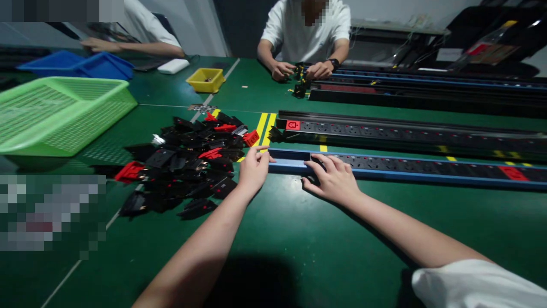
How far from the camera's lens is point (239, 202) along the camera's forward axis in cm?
24.7

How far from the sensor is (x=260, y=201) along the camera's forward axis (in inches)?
11.88

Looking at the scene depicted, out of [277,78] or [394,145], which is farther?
[277,78]

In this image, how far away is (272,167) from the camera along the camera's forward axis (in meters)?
0.340

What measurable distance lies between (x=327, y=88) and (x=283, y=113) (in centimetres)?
23.7

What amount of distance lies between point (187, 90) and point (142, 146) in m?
0.413

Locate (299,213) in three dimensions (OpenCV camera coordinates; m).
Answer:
(0.057, 0.169, 0.281)

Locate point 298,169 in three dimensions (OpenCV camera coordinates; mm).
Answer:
(67, 55, 341)

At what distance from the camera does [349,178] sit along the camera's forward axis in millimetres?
271

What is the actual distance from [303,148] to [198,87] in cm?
54.2

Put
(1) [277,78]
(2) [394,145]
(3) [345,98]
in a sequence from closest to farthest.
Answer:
(2) [394,145] < (3) [345,98] < (1) [277,78]

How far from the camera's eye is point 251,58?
2.615 feet

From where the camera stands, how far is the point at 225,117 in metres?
0.427

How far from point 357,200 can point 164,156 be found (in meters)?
0.437

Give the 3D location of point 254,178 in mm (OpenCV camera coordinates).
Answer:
(-38, 66, 273)

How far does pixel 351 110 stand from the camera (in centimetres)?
47.8

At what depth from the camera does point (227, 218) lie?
9.07 inches

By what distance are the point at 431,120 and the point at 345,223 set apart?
1.710ft

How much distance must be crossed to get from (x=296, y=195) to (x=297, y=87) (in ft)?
1.791

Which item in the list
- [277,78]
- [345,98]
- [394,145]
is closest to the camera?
[394,145]

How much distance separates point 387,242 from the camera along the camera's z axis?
236 millimetres
